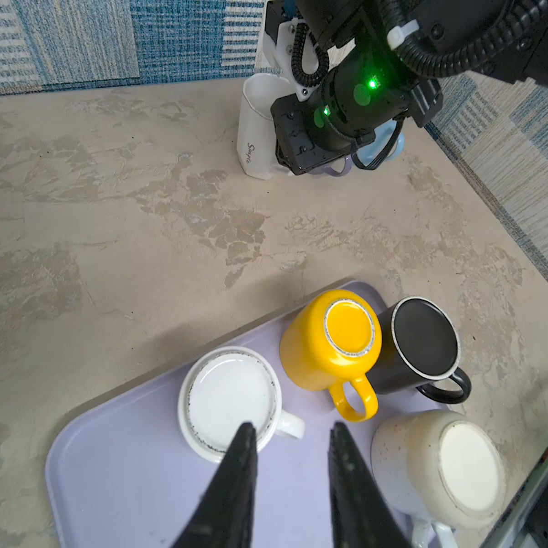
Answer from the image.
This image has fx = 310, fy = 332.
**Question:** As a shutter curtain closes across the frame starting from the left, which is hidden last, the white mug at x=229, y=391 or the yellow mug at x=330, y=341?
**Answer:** The yellow mug.

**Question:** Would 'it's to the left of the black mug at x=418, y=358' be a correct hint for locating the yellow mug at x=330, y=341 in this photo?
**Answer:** Yes.

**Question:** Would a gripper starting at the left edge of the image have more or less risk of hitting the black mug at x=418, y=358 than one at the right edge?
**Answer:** Less.

